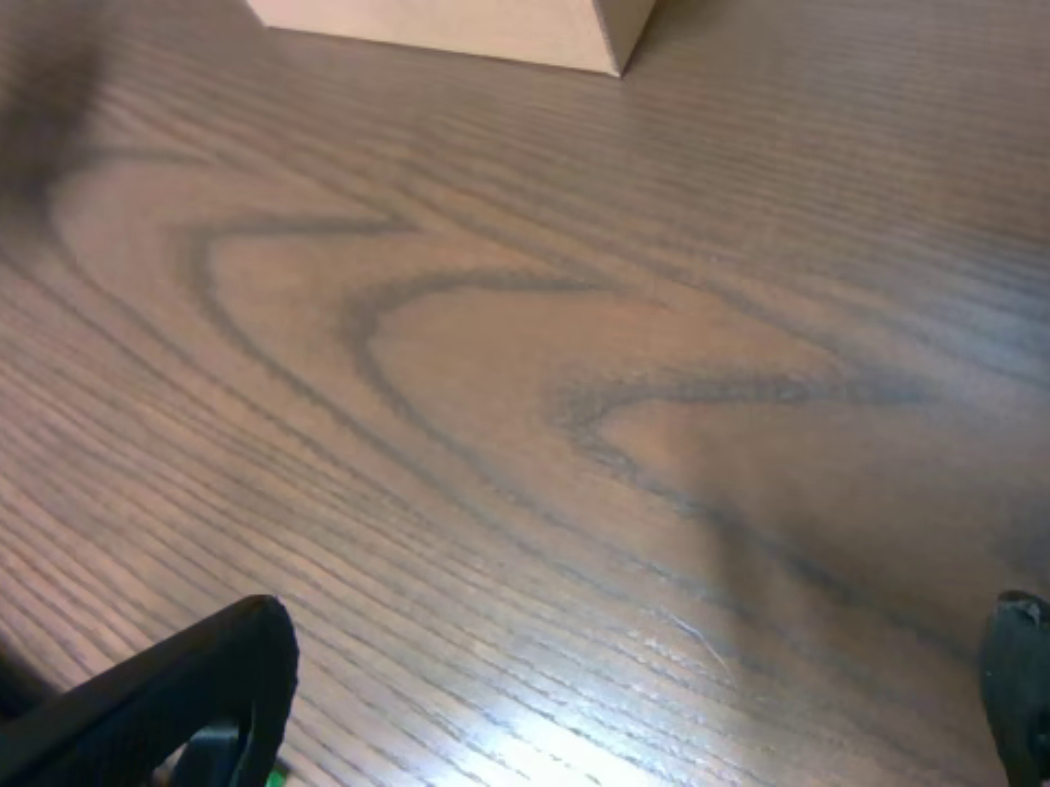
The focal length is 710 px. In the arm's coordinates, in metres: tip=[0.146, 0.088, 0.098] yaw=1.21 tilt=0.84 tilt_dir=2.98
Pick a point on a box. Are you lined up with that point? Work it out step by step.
Box: at (545, 40)
Going straight down, the gripper lands at: (718, 666)
Offset right in the image ≈ -0.056 m
Offset up in the image ≈ 0.226 m
Image right, in the arm's axes = (cos(yaw), sin(yaw)) = (cos(1.21), sin(1.21)) = (0.353, 0.936)
Image up, in the arm's axes = (-sin(yaw), cos(yaw)) = (-0.936, 0.353)
Move = offset right × image right + offset up × image up = -0.056 × (0.353, 0.936) + 0.226 × (-0.936, 0.353) = (-0.231, 0.027) m
New position = tip + move = (0.146, 0.088) + (-0.231, 0.027) = (-0.085, 0.115) m
Distance to move = √((-0.231)² + 0.027²) = 0.233 m
Lined up (within 0.02 m)? 0.233 ≥ 0.02, so no
